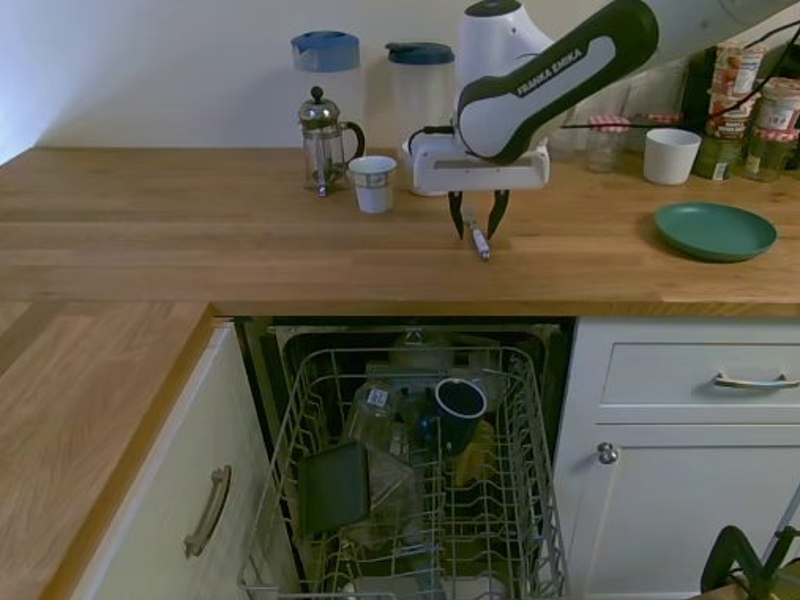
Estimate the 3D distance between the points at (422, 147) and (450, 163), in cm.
4.8
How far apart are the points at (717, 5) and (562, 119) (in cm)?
22.2
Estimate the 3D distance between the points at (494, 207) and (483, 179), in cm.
6.1
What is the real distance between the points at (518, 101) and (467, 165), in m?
0.236
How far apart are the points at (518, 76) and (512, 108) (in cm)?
3.2
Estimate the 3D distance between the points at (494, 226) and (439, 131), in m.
0.184
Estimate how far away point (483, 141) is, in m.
0.707
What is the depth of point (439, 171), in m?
0.898
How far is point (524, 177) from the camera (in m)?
0.912
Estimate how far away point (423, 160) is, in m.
0.882
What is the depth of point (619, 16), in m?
0.565
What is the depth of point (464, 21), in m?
0.745
